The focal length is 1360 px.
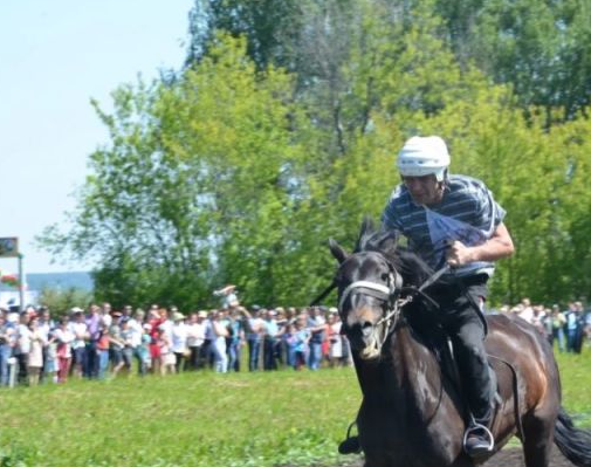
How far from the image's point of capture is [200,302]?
44598mm

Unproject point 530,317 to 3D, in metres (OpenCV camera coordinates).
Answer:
(6.34, 2.27, 36.63)

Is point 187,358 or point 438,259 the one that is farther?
point 187,358

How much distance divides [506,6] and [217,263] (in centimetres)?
2392

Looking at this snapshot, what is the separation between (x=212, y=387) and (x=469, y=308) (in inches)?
628

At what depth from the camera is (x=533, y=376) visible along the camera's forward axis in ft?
28.7

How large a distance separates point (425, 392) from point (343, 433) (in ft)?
29.2

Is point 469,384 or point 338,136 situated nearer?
point 469,384

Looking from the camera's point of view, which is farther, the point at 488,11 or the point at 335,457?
the point at 488,11

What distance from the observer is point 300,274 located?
147 ft

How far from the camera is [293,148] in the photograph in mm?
46521

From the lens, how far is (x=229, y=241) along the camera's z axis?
44.6 metres

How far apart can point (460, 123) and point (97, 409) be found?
31.2 metres

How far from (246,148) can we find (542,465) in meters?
36.7

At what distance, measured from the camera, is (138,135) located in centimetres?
4541

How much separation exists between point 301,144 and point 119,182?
6986 mm

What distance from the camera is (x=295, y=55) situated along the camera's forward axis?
181 ft

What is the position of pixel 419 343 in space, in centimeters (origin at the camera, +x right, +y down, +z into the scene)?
(70, 62, 761)

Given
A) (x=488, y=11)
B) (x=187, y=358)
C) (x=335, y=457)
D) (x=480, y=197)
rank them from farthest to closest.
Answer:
(x=488, y=11), (x=187, y=358), (x=335, y=457), (x=480, y=197)

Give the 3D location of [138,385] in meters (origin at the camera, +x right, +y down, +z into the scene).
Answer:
(-2.77, 2.69, 23.93)

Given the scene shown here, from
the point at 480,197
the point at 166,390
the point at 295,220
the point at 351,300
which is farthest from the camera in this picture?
the point at 295,220

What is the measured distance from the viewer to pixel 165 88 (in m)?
46.7

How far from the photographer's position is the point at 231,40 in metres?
47.7
